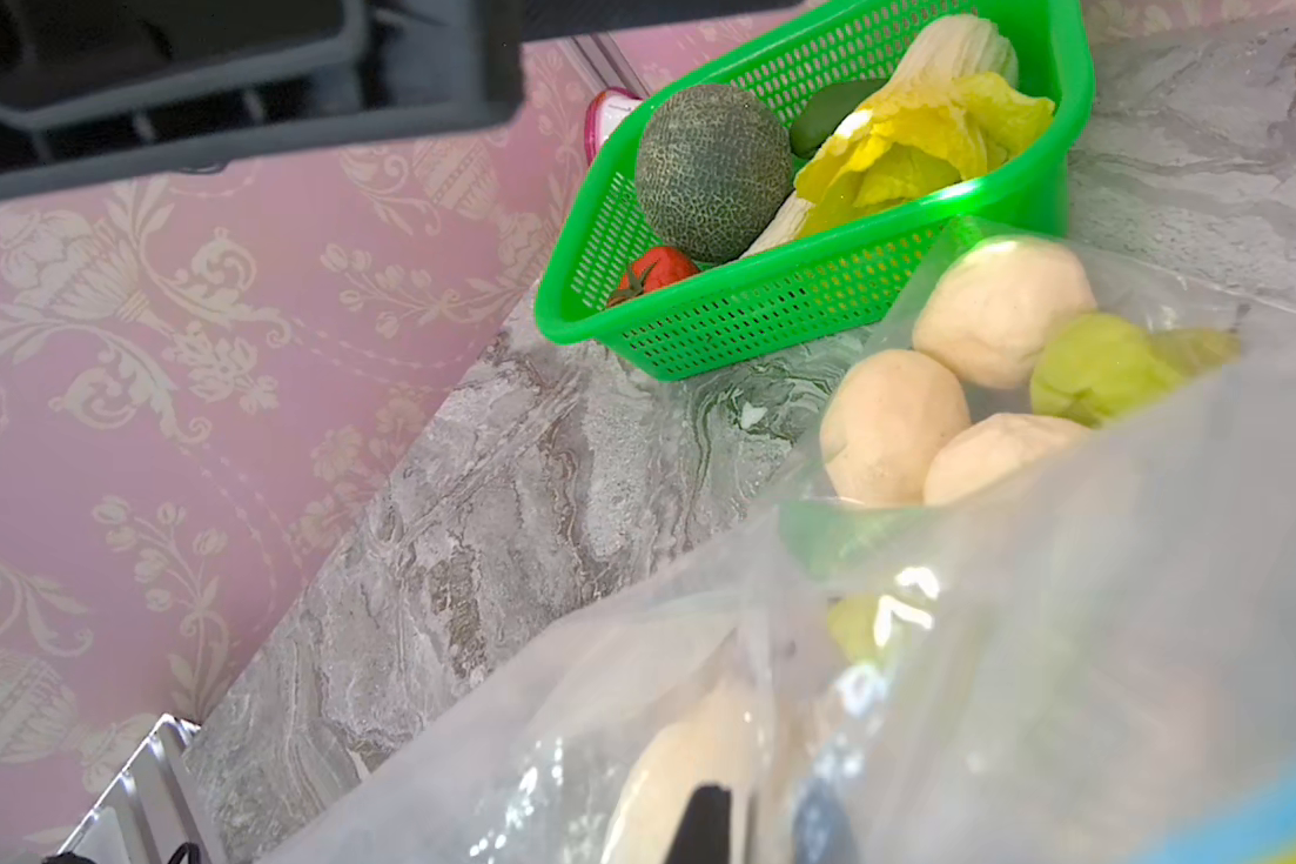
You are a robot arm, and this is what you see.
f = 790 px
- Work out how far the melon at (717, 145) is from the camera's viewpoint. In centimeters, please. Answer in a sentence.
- The estimated depth of the melon at (717, 145) from the camera is 53.9 cm.
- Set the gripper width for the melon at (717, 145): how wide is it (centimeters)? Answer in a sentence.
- The melon at (717, 145) measures 10.5 cm across.
